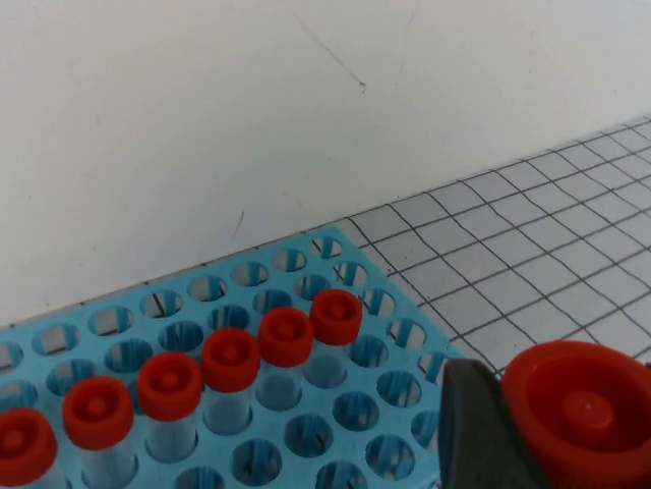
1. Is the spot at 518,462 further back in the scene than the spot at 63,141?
no
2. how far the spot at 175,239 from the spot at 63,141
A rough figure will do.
0.11 meters
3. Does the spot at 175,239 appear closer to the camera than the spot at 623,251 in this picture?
yes
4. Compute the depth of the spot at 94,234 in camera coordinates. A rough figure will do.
0.40 meters
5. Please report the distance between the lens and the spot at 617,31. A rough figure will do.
0.58 meters
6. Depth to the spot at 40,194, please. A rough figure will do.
0.37 meters
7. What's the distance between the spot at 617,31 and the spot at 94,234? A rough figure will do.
0.50 meters
